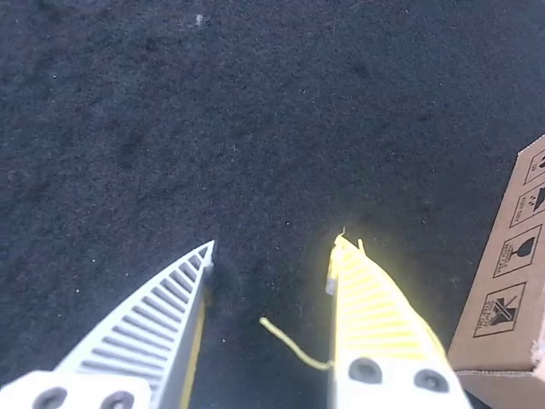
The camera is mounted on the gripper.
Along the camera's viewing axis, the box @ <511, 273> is 0.165 metres out.
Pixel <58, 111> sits 0.193 metres from the camera.
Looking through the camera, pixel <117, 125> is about 0.195 metres away.
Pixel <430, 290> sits 0.185 metres from the camera.
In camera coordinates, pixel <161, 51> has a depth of 0.222 metres.
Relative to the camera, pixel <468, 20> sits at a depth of 0.279 metres.
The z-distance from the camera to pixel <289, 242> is 0.183 metres.
